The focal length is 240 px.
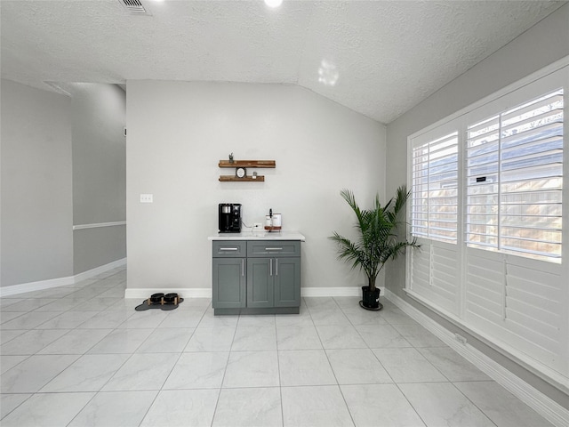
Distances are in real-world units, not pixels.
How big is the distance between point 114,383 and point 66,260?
10.3ft

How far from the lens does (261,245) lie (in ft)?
8.98

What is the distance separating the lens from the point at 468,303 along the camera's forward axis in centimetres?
199

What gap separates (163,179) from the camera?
3.25 m

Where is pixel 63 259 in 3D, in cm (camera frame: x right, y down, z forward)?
(-349, 72, 376)

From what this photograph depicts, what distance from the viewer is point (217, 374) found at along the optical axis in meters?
1.76

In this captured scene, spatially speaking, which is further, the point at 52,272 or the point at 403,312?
the point at 52,272

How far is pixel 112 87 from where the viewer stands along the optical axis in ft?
15.8

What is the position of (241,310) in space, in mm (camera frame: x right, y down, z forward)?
(-508, 1146, 2809)

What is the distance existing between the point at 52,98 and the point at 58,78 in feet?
2.04

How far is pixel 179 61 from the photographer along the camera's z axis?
283 centimetres

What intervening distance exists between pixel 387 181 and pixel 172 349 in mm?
3199

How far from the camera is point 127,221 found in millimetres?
3232

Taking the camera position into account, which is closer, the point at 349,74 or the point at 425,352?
the point at 425,352

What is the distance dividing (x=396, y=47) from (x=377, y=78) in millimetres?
461

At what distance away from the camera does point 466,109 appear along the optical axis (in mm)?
2027

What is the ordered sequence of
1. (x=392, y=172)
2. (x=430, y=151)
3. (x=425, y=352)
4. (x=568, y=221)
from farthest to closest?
(x=392, y=172) → (x=430, y=151) → (x=425, y=352) → (x=568, y=221)

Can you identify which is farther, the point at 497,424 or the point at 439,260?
the point at 439,260

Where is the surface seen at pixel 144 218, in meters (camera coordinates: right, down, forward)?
(-1.90, 0.07, 3.24)

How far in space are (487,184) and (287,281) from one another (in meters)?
2.04

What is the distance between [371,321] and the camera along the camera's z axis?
263cm

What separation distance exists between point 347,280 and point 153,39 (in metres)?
3.67

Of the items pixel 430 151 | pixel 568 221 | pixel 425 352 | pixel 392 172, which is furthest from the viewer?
pixel 392 172
